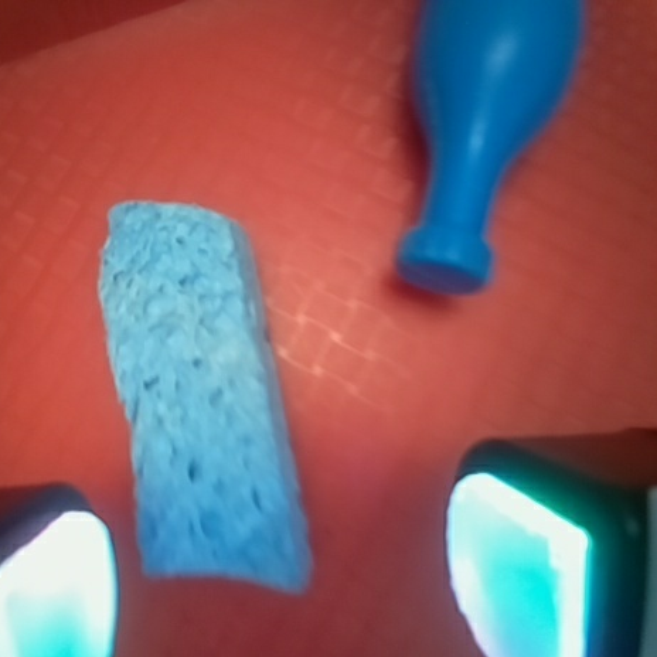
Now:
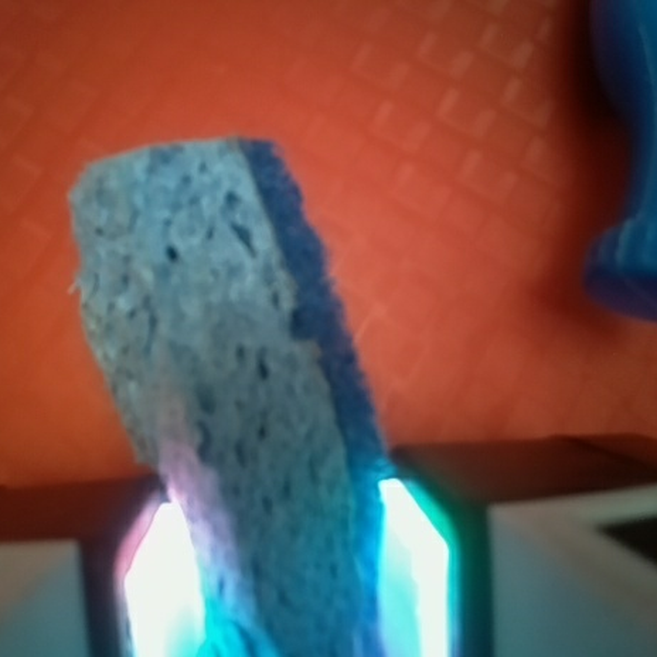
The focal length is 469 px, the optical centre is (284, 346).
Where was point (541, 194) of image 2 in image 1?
[387, 210]
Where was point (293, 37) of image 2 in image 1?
[196, 109]
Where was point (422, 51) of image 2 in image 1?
[292, 110]
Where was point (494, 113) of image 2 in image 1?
[349, 152]
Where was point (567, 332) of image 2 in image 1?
[411, 311]
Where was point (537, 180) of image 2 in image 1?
[383, 200]
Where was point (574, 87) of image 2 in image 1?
[413, 124]
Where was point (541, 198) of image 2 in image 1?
[387, 213]
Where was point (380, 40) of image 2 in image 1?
[260, 105]
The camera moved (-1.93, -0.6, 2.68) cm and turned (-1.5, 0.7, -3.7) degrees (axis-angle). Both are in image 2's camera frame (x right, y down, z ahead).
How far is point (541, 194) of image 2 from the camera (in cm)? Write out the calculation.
Same point in image 1: (387, 210)
Lens distortion: too large to triangulate
Depth ≈ 7.5 cm
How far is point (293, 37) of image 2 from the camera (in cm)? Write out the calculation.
Same point in image 1: (196, 109)
Lens distortion: too large to triangulate
Depth ≈ 7.6 cm
